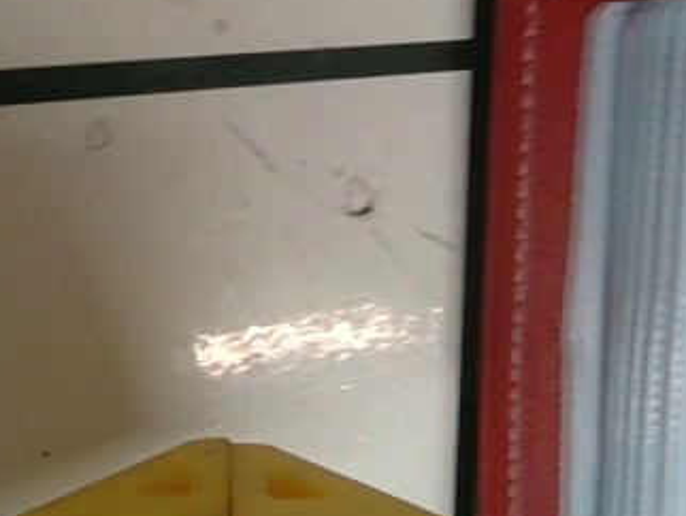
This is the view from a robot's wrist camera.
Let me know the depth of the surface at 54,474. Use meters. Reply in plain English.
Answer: The distance from the camera to the surface at 54,474 is 0.101 m.
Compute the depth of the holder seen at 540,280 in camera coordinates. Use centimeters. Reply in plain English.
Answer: The estimated depth of the holder seen at 540,280 from the camera is 12.1 cm.
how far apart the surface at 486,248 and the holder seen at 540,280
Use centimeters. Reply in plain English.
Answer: Between the surface at 486,248 and the holder seen at 540,280, the distance is 0.8 cm.
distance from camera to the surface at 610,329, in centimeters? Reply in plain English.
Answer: The range from the camera to the surface at 610,329 is 12.6 cm.
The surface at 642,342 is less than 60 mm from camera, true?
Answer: No.
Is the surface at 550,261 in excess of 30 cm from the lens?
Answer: No.
